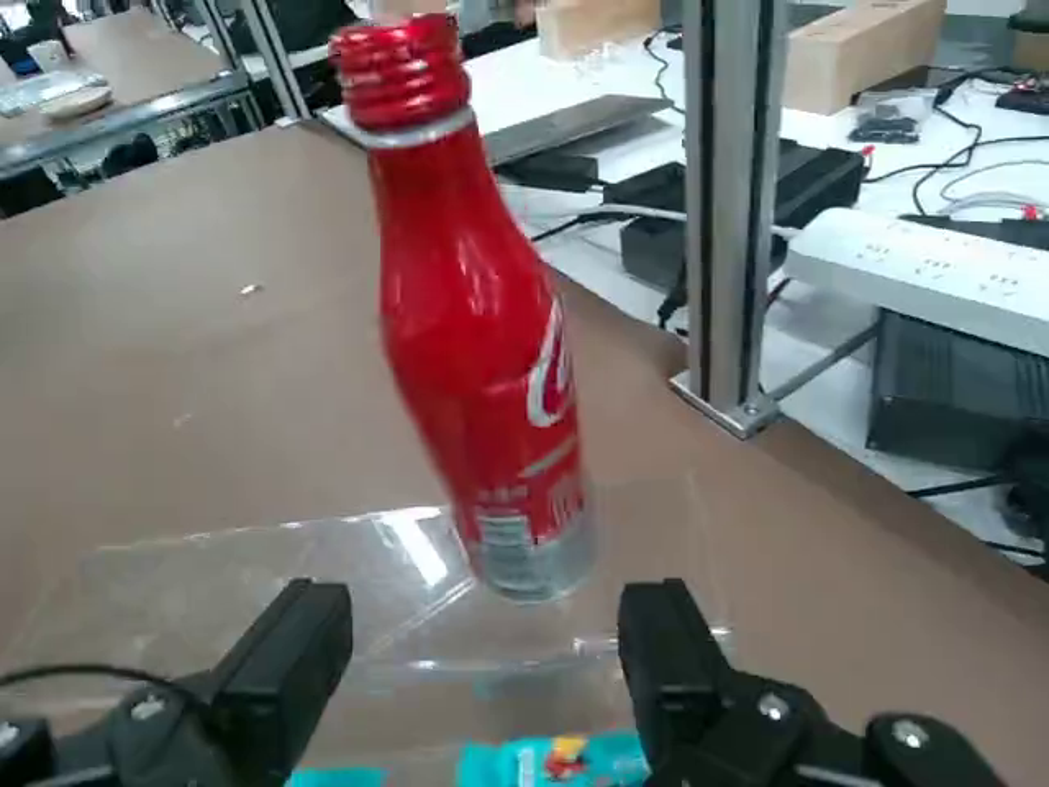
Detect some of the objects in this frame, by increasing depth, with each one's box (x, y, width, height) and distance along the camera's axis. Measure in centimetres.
- red coca-cola bottle: [331, 15, 262, 585], 16.1 cm
- metal post: [672, 0, 116, 438], 31.2 cm
- black power supply box: [867, 312, 182, 159], 40.0 cm
- white power strip: [785, 208, 264, 148], 41.5 cm
- black power supply box: [605, 139, 260, 153], 61.1 cm
- wooden block: [783, 0, 163, 115], 83.6 cm
- silver laptop: [484, 95, 186, 72], 93.8 cm
- metal post: [241, 0, 69, 121], 119.3 cm
- white cup: [28, 39, 41, 33], 234.1 cm

